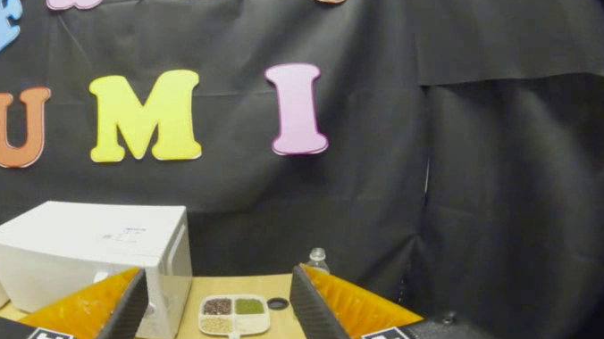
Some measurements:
> Camera-to-microwave at (90, 257) range? (in inches) Digits only.
14.4
> Camera-to-small black cap at (277, 302) range? (in inches) Digits only.
26.5
> Camera-to-divided food tray at (233, 313) range? (in inches) Digits only.
23.7
> Camera-to-point at (221, 61) range? (in inches) Digits only.
31.8
> Camera-to-point at (389, 161) range? (in inches) Digits only.
37.0
> Camera-to-point at (322, 309) range? (in inches) Digits only.
4.2
